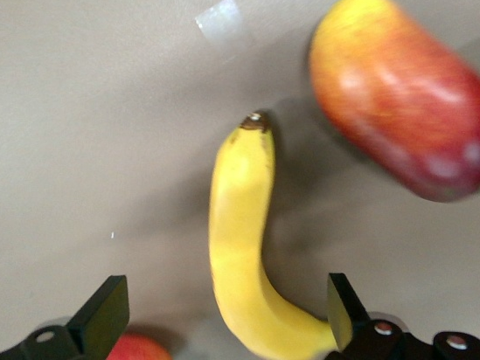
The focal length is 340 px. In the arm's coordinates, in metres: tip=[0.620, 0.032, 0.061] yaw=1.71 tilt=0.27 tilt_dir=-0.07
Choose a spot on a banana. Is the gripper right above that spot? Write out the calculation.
Banana: pixel (247, 247)
Spot straight below the gripper: (236, 238)
Offset right in the image ~ 0.007 m
Offset up in the image ~ -0.008 m
Image right, in the arm's axes = (cos(yaw), sin(yaw)) = (cos(1.71), sin(1.71)) = (-0.139, 0.990)
Image up, in the arm's axes = (-sin(yaw), cos(yaw)) = (-0.990, -0.139)
Move = offset right * image right + offset up * image up = 0.007 * (-0.139, 0.990) + (-0.008) * (-0.990, -0.139) = (0.007, 0.008) m
Target = tip + move = (0.620, 0.032) + (0.007, 0.008) = (0.627, 0.040) m
Distance to move = sqrt(0.007**2 + 0.008**2) = 0.011 m
Lined up (within 0.02 m)? 0.011 < 0.02, so yes
